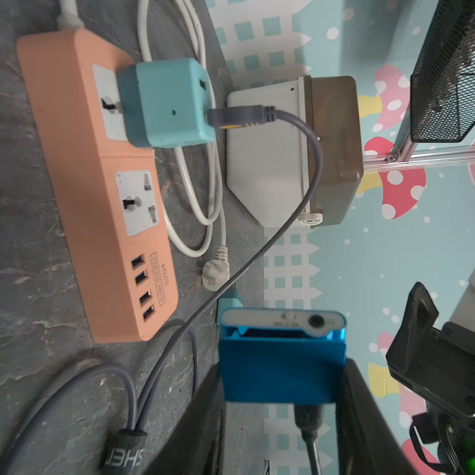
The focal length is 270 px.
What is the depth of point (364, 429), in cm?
6.1
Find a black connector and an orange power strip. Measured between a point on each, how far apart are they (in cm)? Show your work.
Black connector: at (235, 116), depth ~ 14.9 cm
Orange power strip: at (102, 173), depth ~ 13.4 cm
Offset in the image plane ~ 7.2 cm
Depth offset = 14.9 - 13.4 = 1.5 cm
Distance = sqrt(offset in the image plane**2 + depth offset**2) = sqrt(7.2**2 + 1.5**2) = 7.4 cm
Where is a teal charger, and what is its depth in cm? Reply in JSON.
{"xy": [166, 87], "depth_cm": 14.3}
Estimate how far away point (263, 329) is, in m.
0.083
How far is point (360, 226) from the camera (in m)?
0.778
